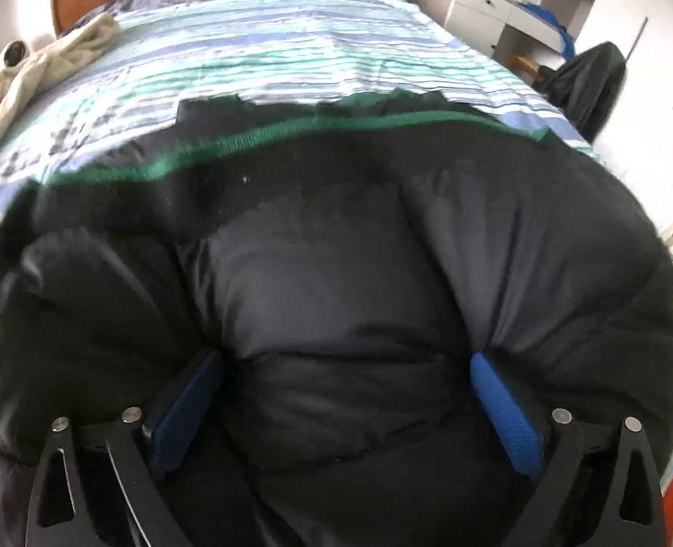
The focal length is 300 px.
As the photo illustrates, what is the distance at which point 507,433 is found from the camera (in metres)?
0.068

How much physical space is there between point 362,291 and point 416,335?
0.95 inches

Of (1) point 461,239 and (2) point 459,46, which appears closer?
(1) point 461,239

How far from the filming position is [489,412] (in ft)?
0.271

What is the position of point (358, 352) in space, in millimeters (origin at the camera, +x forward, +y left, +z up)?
(95, -7, -26)

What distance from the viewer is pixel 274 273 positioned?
10.4 centimetres

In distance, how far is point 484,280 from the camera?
10.4cm

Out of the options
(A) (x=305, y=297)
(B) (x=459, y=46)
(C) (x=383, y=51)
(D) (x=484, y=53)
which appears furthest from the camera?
(D) (x=484, y=53)

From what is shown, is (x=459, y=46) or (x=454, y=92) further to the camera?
(x=459, y=46)

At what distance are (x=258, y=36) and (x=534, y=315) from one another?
537 millimetres

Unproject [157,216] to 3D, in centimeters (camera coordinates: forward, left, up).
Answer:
(11.4, 8.1, 2.6)

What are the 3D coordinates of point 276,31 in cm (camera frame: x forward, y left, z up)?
(38.8, 11.1, 42.9)

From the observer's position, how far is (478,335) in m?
0.105

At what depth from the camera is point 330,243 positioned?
104mm

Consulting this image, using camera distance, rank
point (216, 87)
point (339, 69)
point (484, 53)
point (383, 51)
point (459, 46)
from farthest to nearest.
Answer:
point (484, 53)
point (459, 46)
point (383, 51)
point (339, 69)
point (216, 87)

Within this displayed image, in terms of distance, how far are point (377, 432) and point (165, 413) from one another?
0.216 ft

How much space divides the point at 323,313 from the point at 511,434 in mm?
72

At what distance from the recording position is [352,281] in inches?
3.92

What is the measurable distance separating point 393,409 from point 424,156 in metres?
0.109

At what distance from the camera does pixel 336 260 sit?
10.2 centimetres

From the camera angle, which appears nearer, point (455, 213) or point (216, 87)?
point (455, 213)

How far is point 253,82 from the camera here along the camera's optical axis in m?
0.266

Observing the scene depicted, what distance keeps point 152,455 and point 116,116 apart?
32.5 centimetres
